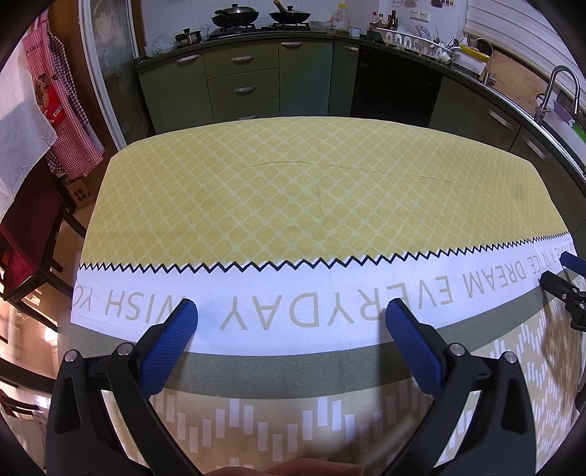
Between point x=454, y=117 and point x=135, y=333, the more distant from the lens is point x=454, y=117.
Relative to the camera, point x=283, y=356 sits at a depth of 10.0 cm.
Out of point x=387, y=340 and point x=436, y=214, closest to the camera is point x=387, y=340.
From where the picture was taken, point x=319, y=280 is about 12.3 cm away.
The image puts point x=263, y=297 at a depth of 11.8 cm.
The direct distance between point x=454, y=117 and point x=283, y=356 works out to 105.5 cm.
